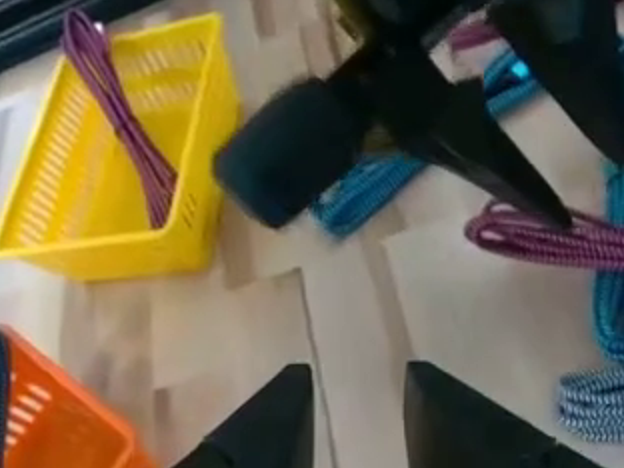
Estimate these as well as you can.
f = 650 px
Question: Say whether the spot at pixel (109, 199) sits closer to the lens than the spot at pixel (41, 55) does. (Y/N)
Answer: Y.

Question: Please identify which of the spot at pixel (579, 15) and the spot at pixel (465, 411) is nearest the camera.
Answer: The spot at pixel (465, 411) is the nearer one.

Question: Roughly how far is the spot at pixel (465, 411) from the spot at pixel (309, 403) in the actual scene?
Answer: Best guess: 0.021 meters.

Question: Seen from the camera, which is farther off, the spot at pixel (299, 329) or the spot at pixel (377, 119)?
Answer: The spot at pixel (299, 329) sits farther back.

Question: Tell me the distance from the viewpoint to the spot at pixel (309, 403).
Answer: Maybe 0.089 meters.

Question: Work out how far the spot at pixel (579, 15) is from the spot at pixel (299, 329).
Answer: approx 0.180 meters

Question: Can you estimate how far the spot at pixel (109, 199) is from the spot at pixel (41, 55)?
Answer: Estimated: 0.212 meters.

